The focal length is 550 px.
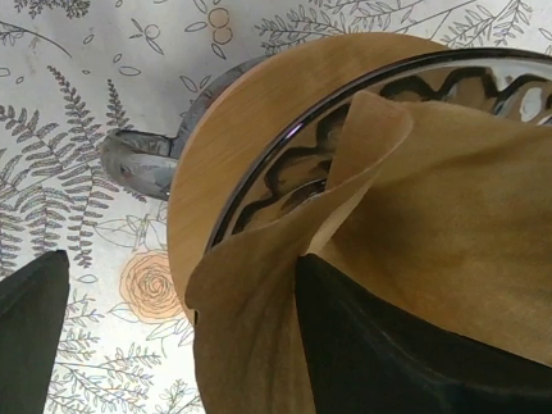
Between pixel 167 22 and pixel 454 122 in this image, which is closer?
pixel 454 122

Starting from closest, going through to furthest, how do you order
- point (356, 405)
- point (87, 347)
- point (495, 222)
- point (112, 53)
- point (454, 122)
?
point (356, 405)
point (454, 122)
point (495, 222)
point (112, 53)
point (87, 347)

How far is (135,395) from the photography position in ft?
0.95

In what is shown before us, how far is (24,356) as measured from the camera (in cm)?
10.5

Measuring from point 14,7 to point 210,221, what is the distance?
0.496 feet

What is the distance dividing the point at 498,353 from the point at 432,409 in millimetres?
23

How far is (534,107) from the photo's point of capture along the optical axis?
122 mm

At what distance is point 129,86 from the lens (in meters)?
0.25

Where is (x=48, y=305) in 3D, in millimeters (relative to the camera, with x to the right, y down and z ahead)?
(-53, 23, 123)

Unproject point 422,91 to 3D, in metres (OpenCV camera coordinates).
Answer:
(0.029, -0.023, 0.116)

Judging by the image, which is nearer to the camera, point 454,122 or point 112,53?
point 454,122

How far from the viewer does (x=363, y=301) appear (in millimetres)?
109

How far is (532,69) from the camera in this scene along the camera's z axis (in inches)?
4.44

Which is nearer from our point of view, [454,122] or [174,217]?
[454,122]

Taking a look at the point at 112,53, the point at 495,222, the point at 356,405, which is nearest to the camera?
the point at 356,405

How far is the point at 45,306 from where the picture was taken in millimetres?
119

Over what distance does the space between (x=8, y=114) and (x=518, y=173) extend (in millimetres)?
212

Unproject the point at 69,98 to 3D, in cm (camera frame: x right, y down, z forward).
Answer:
(-9.7, -5.1, 24.6)

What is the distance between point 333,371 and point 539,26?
0.24 meters

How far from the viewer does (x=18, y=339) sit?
0.10 meters

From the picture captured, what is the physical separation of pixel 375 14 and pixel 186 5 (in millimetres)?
89

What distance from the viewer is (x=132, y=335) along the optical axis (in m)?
0.28

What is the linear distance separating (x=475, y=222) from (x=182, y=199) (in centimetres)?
8.0
